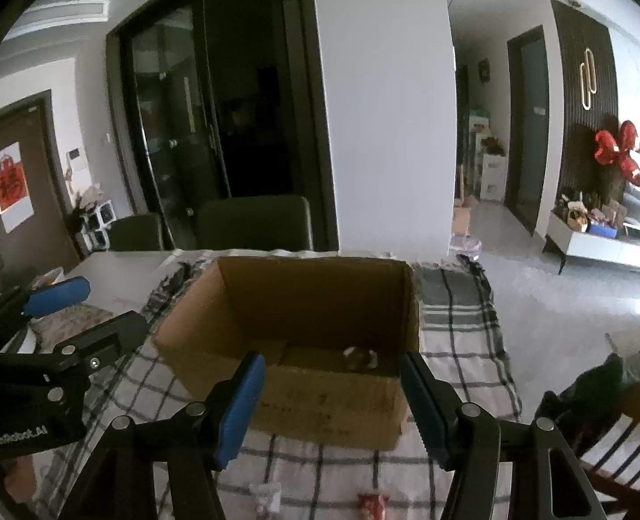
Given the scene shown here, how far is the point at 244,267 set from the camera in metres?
0.320

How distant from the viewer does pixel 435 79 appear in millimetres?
933

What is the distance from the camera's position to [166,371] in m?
0.359

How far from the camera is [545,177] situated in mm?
1709

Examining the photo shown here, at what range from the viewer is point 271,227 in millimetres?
702

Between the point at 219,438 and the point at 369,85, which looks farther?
the point at 369,85

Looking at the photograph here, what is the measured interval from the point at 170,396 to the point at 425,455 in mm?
344

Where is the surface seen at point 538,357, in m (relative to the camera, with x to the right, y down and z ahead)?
(1.121, 0.476, 1.005)

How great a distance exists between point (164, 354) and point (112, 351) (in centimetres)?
13.7

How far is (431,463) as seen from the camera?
20.8cm

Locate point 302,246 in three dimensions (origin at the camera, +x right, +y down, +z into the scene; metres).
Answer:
(-0.044, -0.033, 0.681)

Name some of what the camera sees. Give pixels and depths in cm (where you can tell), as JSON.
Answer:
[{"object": "wooden chair", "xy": [626, 438]}, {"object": "open cardboard box", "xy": [338, 411], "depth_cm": 18.8}]

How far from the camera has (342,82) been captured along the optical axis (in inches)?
41.01

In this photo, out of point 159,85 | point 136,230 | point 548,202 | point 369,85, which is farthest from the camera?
point 548,202

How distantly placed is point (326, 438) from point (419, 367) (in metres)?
0.194

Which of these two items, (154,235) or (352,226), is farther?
(352,226)

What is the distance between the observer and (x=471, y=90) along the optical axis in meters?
2.974

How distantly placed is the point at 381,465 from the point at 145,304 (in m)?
0.558
